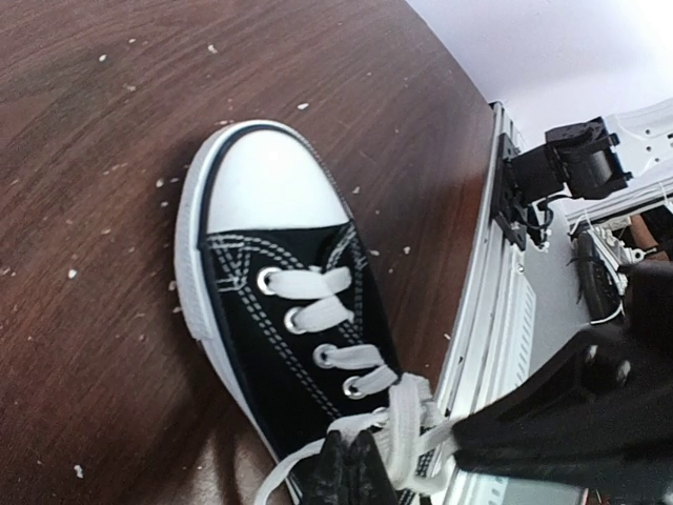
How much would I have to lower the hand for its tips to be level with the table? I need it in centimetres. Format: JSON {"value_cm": 6.1}
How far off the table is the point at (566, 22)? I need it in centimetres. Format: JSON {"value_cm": 17.9}
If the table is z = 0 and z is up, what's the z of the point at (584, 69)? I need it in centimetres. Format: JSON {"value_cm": 16.6}
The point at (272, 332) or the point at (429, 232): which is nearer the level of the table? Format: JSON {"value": "point at (429, 232)"}
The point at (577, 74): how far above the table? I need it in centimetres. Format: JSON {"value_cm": 14.9}
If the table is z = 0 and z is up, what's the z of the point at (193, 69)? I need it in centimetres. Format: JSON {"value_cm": 0.0}
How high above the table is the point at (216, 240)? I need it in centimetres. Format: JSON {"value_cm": 3.3}
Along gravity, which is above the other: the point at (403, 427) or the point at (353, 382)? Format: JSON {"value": "point at (403, 427)"}
